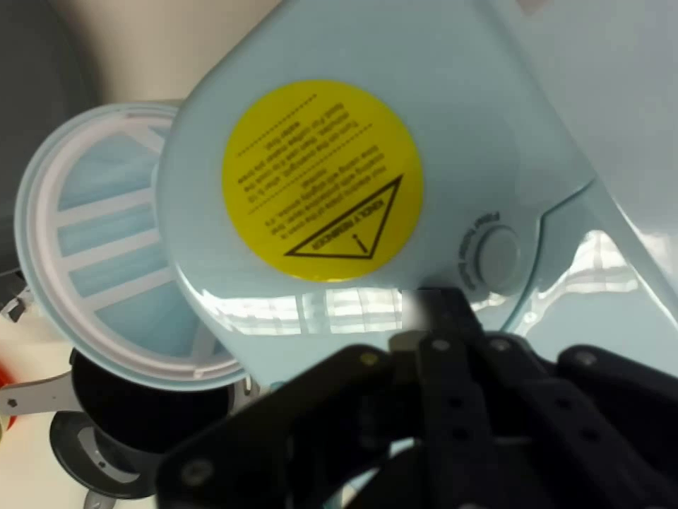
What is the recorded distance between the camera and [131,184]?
0.701 ft

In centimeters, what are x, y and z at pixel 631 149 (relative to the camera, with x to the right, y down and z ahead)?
(8.7, -3.1, 15.4)

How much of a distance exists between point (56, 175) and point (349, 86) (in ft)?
0.397

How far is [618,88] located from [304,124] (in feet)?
0.300

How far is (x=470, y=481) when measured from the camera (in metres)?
0.075

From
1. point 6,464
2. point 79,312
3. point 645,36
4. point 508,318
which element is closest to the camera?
point 645,36

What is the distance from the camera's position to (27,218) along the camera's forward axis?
20.1cm

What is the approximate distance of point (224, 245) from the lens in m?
0.174

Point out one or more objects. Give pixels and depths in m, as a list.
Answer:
- round button (499, 258): 0.164 m

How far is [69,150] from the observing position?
0.633 ft

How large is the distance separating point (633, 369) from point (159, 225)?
14.5cm

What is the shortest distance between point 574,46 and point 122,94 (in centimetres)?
31.8

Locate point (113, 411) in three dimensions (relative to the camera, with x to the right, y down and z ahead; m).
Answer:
(-0.167, 0.117, 0.385)

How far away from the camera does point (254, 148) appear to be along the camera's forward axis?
0.531 feet

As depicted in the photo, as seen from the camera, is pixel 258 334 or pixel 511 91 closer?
pixel 511 91

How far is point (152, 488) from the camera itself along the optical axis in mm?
80

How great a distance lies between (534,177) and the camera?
156 mm

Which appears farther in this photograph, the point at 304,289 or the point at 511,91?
the point at 304,289
